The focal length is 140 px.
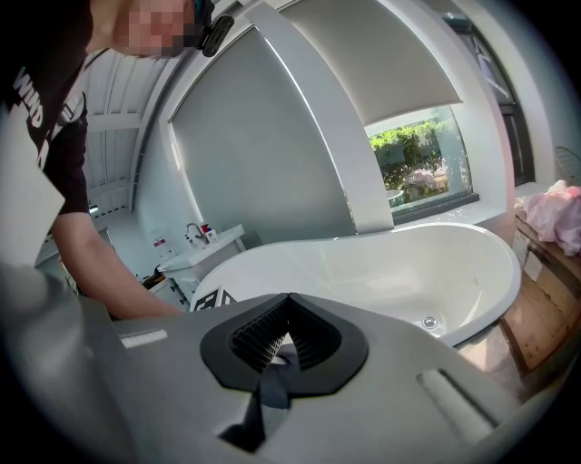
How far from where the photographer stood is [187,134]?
116.2 centimetres

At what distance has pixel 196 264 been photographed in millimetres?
686

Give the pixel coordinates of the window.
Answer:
[423, 167]

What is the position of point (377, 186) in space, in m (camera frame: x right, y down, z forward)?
(0.433, -0.209, 0.602)

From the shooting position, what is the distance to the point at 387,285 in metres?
0.656

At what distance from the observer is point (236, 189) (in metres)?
1.146

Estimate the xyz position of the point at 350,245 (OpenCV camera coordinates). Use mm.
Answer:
(329, 95, 708)

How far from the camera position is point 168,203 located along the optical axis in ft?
4.940

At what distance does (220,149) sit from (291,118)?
717 millimetres

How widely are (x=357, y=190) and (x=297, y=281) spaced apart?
2.128 ft

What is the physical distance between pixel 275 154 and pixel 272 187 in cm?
24.1

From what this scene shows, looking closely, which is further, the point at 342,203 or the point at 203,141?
the point at 203,141

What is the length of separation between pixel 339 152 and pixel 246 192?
799mm

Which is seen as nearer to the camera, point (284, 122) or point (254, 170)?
point (284, 122)

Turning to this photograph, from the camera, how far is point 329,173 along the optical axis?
2.702ft

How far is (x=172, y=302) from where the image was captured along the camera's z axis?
1.062 m

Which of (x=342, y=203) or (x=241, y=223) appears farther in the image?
(x=241, y=223)

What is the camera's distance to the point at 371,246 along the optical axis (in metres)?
0.660
